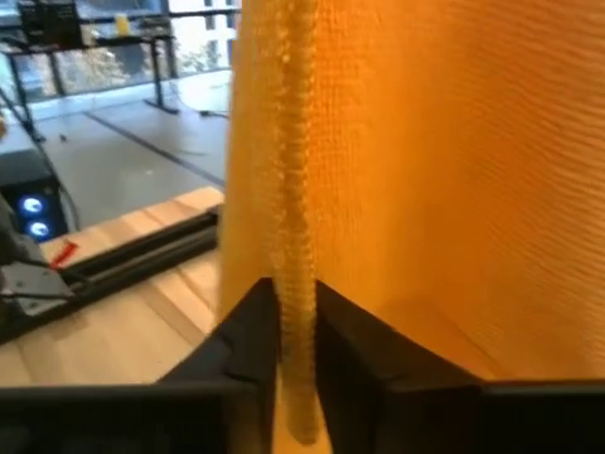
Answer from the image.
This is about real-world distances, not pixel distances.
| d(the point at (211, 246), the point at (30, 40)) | 3.58 m |
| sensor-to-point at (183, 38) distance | 4.24 m |
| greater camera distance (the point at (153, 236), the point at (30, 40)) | the point at (30, 40) |
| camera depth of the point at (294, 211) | 0.09 m |
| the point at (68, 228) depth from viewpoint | 1.79 m |
